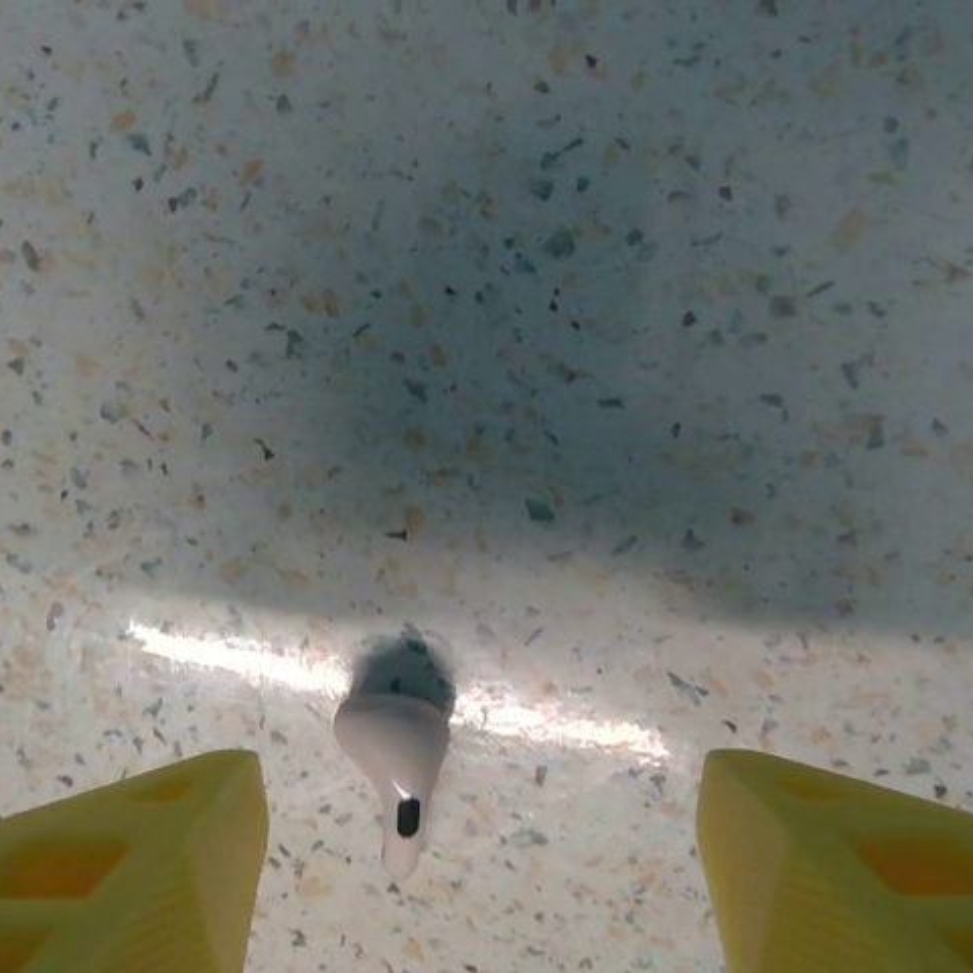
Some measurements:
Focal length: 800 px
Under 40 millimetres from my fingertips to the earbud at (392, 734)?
yep
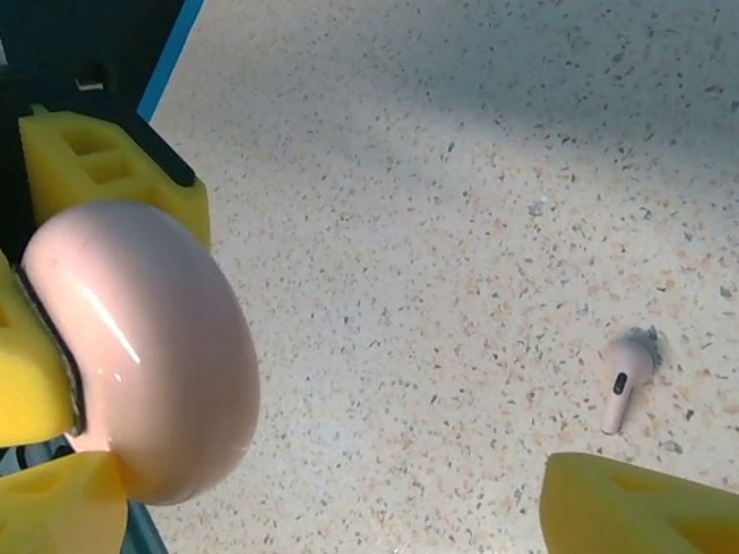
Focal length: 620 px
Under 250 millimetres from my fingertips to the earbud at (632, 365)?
yep
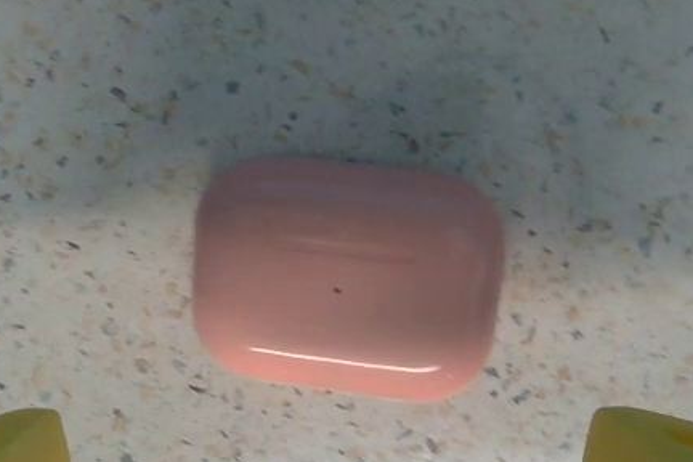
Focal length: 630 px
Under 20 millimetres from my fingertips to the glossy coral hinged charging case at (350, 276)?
nope
